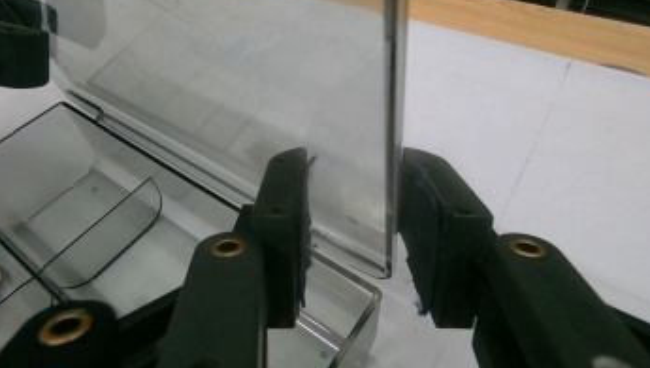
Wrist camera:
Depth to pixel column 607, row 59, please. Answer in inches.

Roughly 11.3 inches

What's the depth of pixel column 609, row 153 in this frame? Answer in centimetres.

Roughly 20.7 centimetres

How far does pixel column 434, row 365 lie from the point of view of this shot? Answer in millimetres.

Roughly 152 millimetres

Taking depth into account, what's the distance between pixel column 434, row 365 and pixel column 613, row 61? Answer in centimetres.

Roughly 26.1 centimetres

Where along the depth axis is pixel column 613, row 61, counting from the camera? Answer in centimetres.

Roughly 28.6 centimetres

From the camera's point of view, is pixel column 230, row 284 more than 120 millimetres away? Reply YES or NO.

NO

